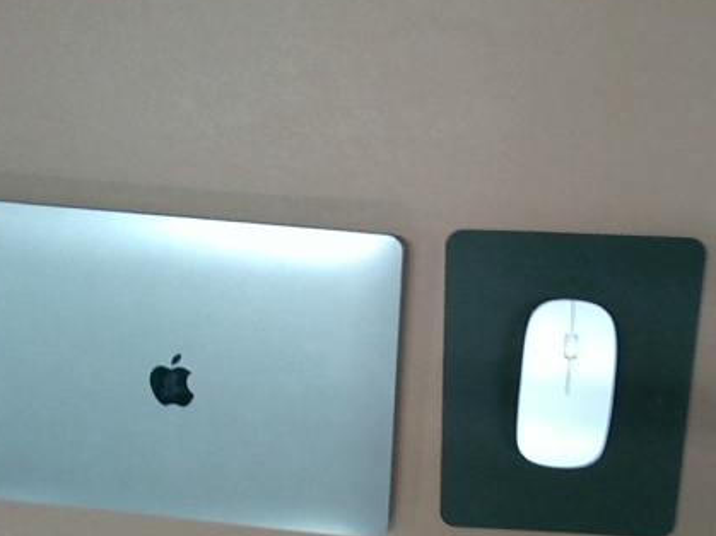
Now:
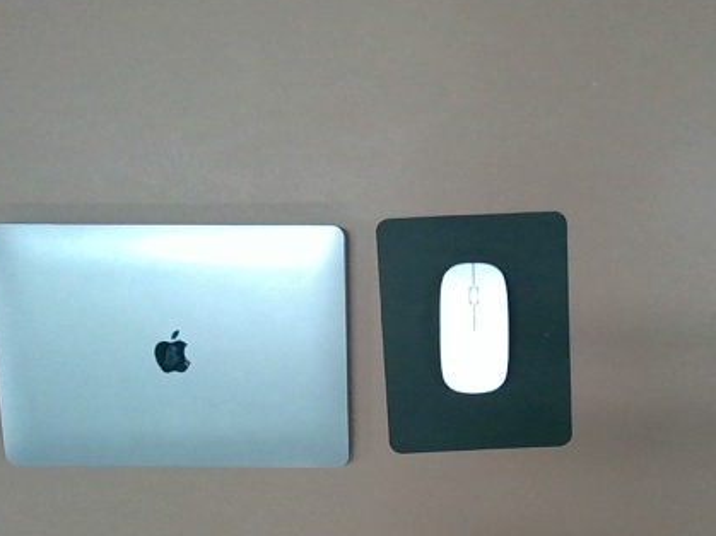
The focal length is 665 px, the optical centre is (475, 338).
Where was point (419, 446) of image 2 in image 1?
[478, 521]
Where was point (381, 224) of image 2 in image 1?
[454, 236]
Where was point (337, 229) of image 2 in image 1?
[394, 240]
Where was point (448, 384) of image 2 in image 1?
[523, 453]
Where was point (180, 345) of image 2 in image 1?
[182, 373]
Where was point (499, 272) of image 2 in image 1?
[607, 315]
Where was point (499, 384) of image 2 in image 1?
[590, 459]
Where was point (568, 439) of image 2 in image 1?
[669, 530]
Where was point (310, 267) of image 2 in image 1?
[354, 288]
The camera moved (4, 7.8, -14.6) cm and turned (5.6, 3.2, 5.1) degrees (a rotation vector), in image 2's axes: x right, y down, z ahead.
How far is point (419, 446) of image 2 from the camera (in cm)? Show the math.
In image 1: (478, 521)
Lens distortion: small
Without the rotation = (478, 521) rotated by (-5.6, -3.2, -5.1) degrees = (460, 594)
Shift in y = 594 − 446 = 148 px
Pixels from centre = 594 − 338 = 256 px
Depth = (focal length × move down − pixels from centre × move ahead) ÷ shift = (665 × 7.8 − 256 × (-14.6)) ÷ 148 = (5187 − (-3737.6)) ÷ 148 = 8924.6 ÷ 148 = 60.3 cm
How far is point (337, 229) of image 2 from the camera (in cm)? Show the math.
In image 1: (394, 240)
Lens distortion: small
Without the rotation = (394, 240) rotated by (-5.6, -3.2, -5.1) degrees = (351, 314)
Shift in y = 314 − 229 = 85 px
Pixels from centre = 314 − 338 = -24 px
Depth = (focal length × move down − pixels from centre × move ahead) ÷ shift = (665 × 7.8 − (-24) × (-14.6)) ÷ 85 = (5187 − 350.4) ÷ 85 = 4836.6 ÷ 85 = 56.9 cm
